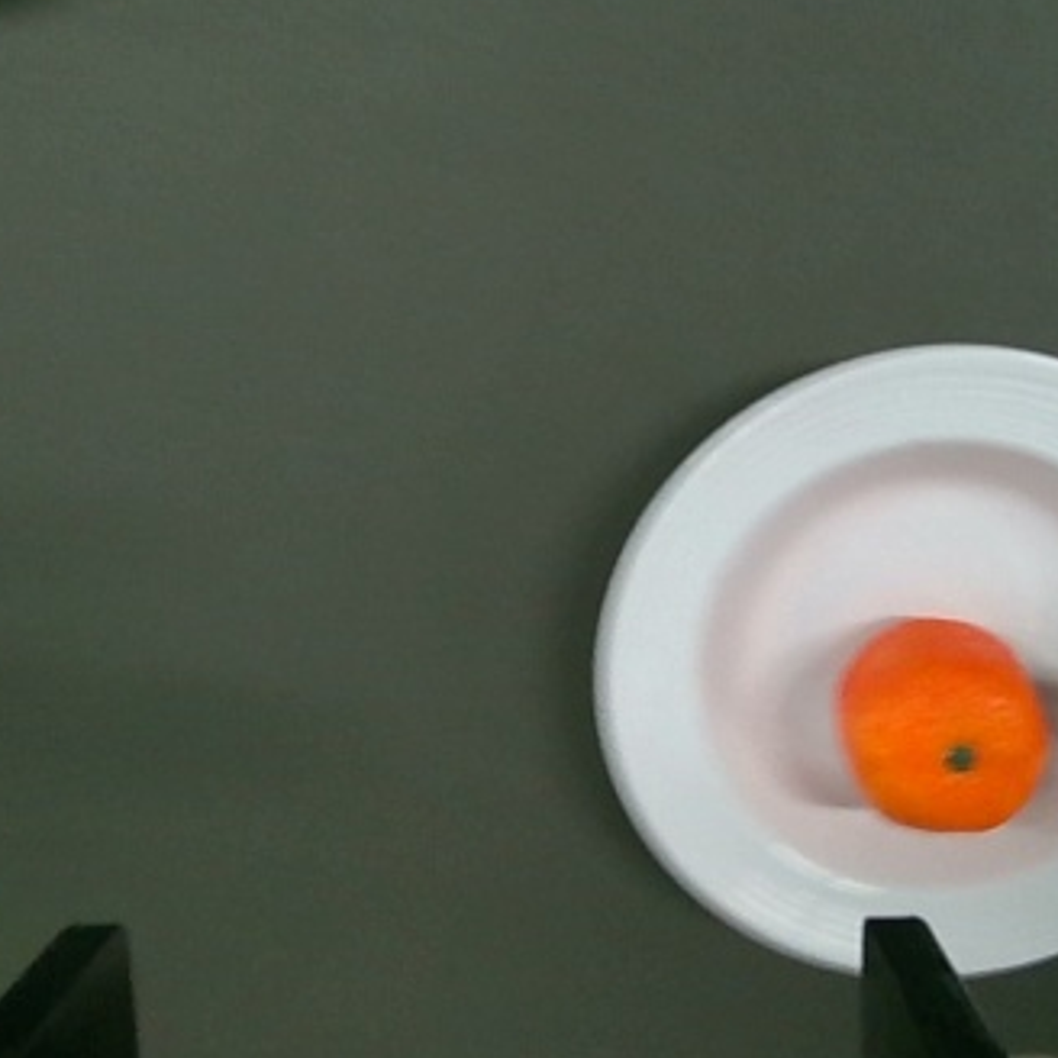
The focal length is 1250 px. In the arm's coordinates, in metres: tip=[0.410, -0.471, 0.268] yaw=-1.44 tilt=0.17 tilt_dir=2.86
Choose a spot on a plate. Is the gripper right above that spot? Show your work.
Plate: at (1011, 491)
Going straight down, the gripper lands at: (603, 521)
Error right in the picture: about 0.131 m
Error up in the picture: about 0.012 m
Picture right, in the arm's axes = (cos(yaw), sin(yaw)) = (cos(-1.44), sin(-1.44)) = (0.130, -0.991)
Picture up, in the arm's axes = (-sin(yaw), cos(yaw)) = (0.991, 0.130)
Move = error right * picture right + error up * picture up = 0.131 * (0.130, -0.991) + 0.012 * (0.991, 0.130) = (0.029, -0.128) m
New position = tip + move = (0.410, -0.471) + (0.029, -0.128) = (0.439, -0.599) m
Distance to move = sqrt(0.029^2 + (-0.128)^2) = 0.131 m
Lined up (within 0.02 m)? 0.131 >= 0.02, so no
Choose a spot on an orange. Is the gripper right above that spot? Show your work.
Orange: at (946, 740)
Going straight down, the gripper lands at: (603, 521)
Error right in the picture: about 0.099 m
Error up in the picture: about -0.043 m
Picture right, in the arm's axes = (cos(yaw), sin(yaw)) = (cos(-1.44), sin(-1.44)) = (0.130, -0.991)
Picture up, in the arm's axes = (-sin(yaw), cos(yaw)) = (0.991, 0.130)
Move = error right * picture right + error up * picture up = 0.099 * (0.130, -0.991) + (-0.043) * (0.991, 0.130) = (-0.030, -0.104) m
New position = tip + move = (0.410, -0.471) + (-0.030, -0.104) = (0.380, -0.575) m
Distance to move = sqrt((-0.030)^2 + (-0.104)^2) = 0.108 m
Lined up (within 0.02 m)? 0.108 >= 0.02, so no
